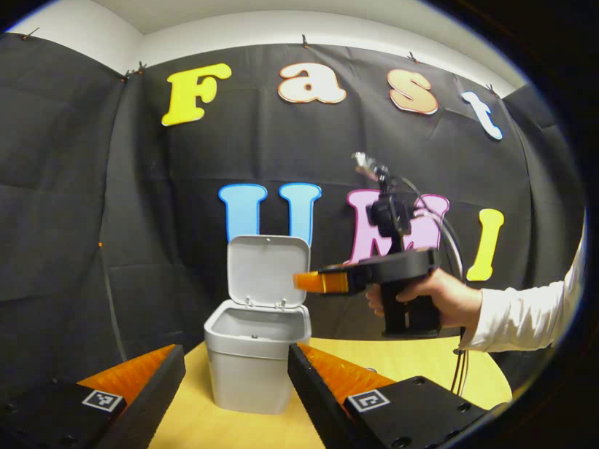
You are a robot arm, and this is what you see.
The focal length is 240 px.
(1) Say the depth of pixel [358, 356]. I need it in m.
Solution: 0.712 m
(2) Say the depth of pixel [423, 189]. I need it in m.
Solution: 0.712 m
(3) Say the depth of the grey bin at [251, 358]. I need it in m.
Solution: 0.366 m
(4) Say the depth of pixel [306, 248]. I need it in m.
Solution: 0.536 m
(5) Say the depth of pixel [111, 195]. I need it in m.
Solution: 0.641 m
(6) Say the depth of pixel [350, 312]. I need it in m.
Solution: 0.803 m
